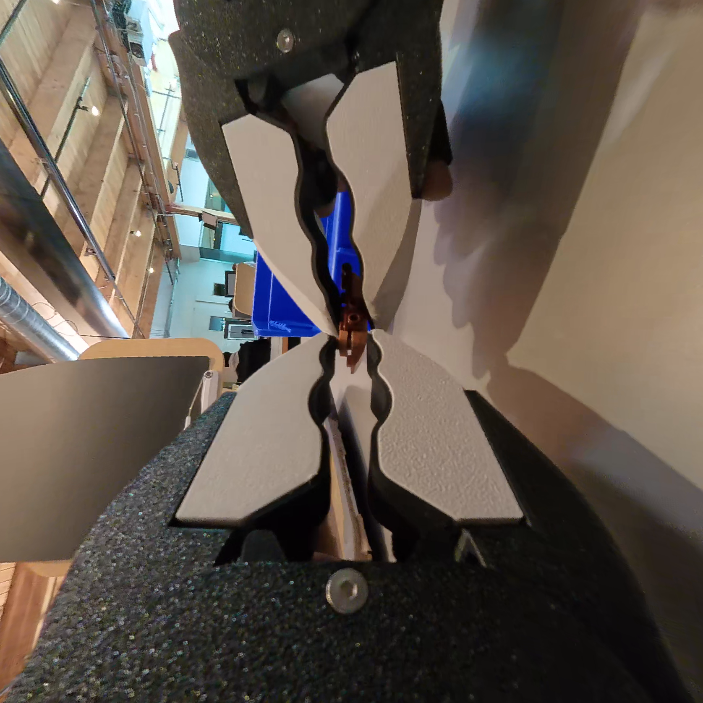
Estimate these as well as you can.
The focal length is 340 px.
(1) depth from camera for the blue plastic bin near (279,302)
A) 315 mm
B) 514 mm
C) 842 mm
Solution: B
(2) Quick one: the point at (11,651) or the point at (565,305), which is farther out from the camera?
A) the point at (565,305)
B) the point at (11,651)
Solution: B
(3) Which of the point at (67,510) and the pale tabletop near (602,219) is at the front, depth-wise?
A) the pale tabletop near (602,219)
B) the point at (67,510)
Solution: A
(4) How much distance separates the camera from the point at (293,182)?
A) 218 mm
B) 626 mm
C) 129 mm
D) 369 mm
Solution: C
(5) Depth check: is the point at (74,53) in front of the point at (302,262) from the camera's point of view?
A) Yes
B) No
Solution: B
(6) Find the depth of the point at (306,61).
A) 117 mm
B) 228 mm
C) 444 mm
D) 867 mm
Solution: A
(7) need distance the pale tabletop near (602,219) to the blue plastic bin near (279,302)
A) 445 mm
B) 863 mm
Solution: A
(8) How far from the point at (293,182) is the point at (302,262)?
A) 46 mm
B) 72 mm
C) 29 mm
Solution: C
